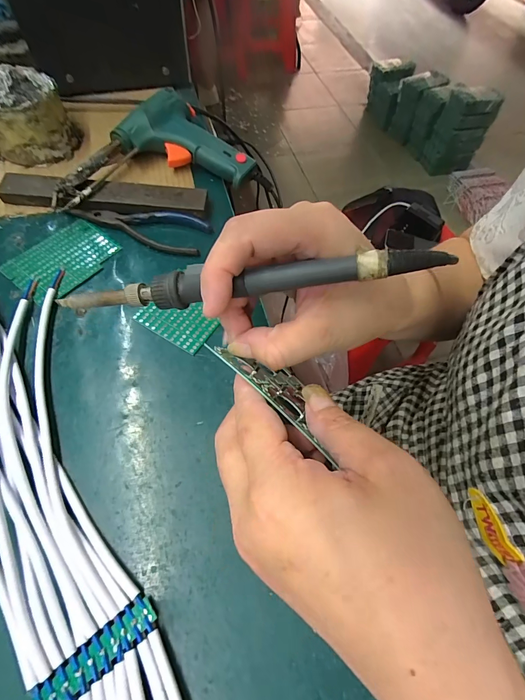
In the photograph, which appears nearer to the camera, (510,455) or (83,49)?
(510,455)

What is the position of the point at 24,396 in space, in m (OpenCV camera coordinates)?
(-0.185, 0.037, 0.265)

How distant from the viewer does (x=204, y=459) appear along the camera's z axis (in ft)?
0.809

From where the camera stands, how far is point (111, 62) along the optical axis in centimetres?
43.8

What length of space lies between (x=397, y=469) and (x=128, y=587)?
18.6 centimetres

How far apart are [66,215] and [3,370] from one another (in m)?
0.180

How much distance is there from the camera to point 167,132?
14.92 inches

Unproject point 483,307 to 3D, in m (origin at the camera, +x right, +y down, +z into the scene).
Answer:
(0.148, -0.029, 0.227)

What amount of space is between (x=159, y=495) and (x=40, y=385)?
135 mm

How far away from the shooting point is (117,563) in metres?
0.214

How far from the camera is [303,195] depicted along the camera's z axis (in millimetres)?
1706

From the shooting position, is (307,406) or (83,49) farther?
(83,49)

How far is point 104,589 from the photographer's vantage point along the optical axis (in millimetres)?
205

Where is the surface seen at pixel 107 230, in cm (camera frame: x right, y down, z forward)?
(-16.0, -12.3, 35.3)

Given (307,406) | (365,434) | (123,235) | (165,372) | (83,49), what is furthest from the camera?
(83,49)

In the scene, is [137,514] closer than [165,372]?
Yes

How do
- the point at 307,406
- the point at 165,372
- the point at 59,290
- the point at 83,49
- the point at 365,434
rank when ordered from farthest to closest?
the point at 83,49
the point at 59,290
the point at 165,372
the point at 307,406
the point at 365,434

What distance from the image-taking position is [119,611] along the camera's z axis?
0.199 m

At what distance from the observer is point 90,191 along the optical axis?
0.346 m

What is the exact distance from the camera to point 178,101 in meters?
0.387

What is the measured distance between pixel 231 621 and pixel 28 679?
0.111 m

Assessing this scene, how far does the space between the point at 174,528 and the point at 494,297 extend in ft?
0.846

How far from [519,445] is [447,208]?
180.2 cm
